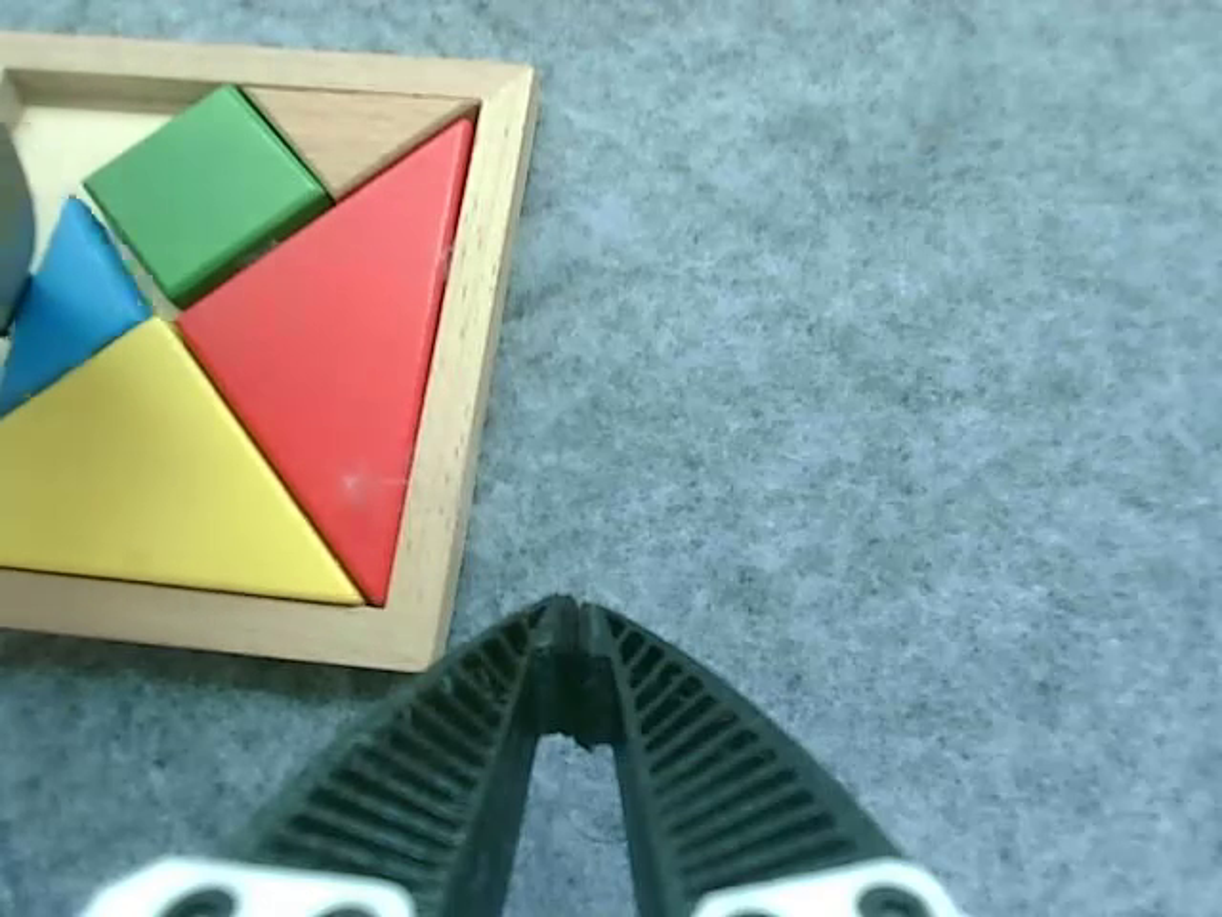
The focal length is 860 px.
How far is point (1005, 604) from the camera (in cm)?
14.7
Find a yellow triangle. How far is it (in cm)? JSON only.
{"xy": [134, 478], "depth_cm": 14.9}
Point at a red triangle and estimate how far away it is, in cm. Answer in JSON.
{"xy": [312, 342], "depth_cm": 15.5}
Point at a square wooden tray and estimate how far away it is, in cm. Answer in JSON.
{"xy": [65, 85], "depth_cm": 17.8}
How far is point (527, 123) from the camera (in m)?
0.172
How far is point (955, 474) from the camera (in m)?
0.154
